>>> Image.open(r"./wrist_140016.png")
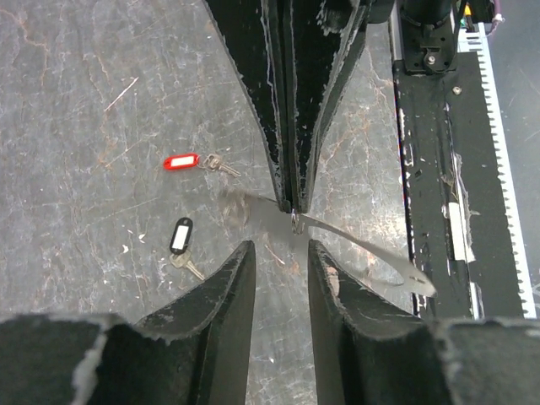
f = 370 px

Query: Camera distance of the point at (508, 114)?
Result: ~45.6 cm
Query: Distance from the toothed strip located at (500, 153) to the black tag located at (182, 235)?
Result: ~41.1 cm
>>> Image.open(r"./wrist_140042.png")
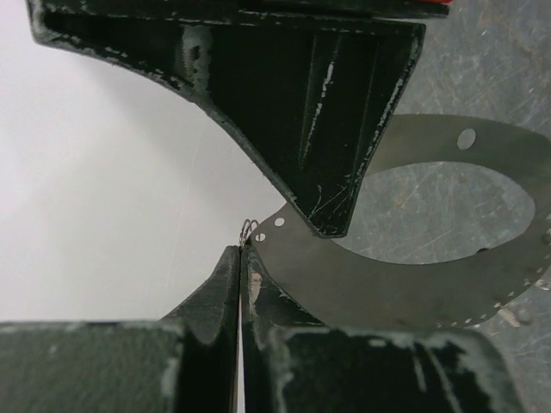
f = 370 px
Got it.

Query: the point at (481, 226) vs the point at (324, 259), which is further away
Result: the point at (481, 226)
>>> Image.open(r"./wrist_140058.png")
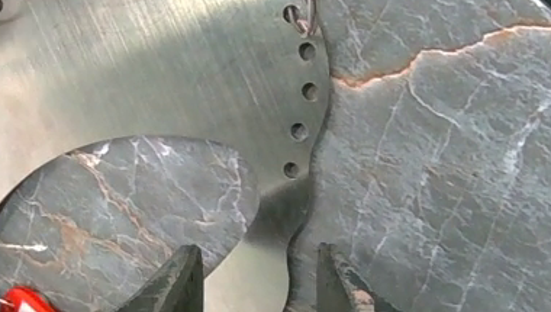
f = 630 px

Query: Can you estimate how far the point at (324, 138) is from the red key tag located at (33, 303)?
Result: ~12.0 cm
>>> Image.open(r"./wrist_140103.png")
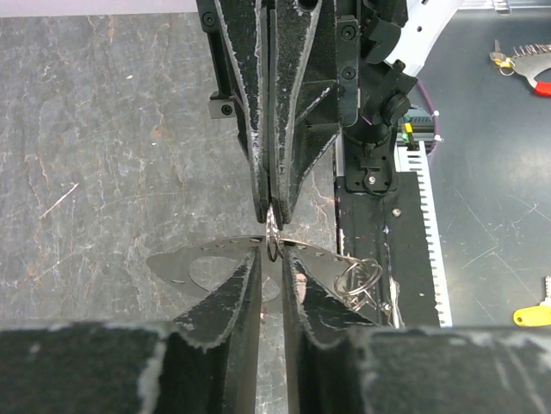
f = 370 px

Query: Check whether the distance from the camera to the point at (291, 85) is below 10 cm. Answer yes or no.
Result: no
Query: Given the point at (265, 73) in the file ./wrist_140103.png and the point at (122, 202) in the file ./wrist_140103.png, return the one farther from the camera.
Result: the point at (122, 202) in the file ./wrist_140103.png
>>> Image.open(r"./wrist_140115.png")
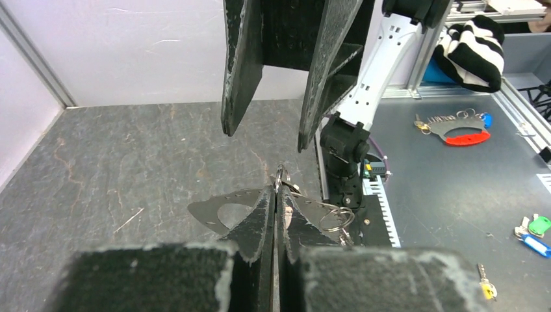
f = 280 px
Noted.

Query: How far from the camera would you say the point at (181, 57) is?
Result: ~74.1 cm
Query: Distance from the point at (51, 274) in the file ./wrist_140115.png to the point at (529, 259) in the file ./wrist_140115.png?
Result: ~83.7 cm
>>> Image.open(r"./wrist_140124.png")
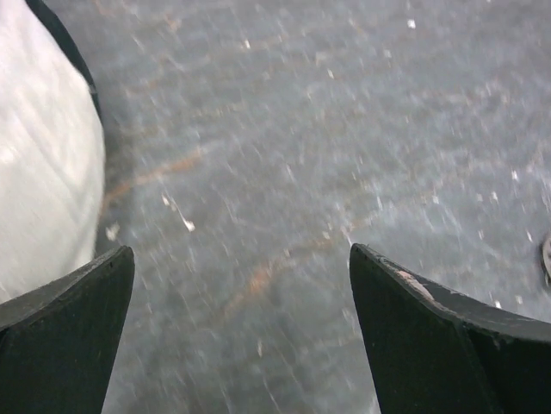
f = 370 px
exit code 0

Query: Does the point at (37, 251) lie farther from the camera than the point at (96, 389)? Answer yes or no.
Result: yes
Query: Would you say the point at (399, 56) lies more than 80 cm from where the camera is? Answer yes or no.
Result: no
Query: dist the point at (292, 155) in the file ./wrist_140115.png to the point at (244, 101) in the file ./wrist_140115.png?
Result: ~50.4 cm
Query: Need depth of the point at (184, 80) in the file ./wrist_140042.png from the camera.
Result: ~9.5 cm
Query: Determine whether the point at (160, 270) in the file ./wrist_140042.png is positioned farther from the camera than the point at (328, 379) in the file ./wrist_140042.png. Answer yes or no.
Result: yes
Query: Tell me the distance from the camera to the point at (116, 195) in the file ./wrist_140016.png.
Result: ~49.2 cm
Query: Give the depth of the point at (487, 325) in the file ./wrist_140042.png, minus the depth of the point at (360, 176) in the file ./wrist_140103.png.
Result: -12.2 cm
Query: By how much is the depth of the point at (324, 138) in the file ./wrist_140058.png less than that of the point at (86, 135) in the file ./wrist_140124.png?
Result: 3.6 cm
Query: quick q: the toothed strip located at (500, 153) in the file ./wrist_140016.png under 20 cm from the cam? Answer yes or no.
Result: no
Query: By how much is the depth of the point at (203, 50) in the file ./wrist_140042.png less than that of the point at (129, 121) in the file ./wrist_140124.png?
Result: 17.8 cm
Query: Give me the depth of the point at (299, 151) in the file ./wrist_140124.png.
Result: ~26.7 cm
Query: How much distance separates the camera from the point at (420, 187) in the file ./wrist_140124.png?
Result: ~25.7 cm
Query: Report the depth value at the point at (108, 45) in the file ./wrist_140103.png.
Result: ~64.4 cm
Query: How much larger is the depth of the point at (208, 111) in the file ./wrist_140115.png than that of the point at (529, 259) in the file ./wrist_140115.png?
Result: ~28.9 cm
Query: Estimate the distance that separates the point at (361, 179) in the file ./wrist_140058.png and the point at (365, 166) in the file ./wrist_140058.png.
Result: ~0.3 cm
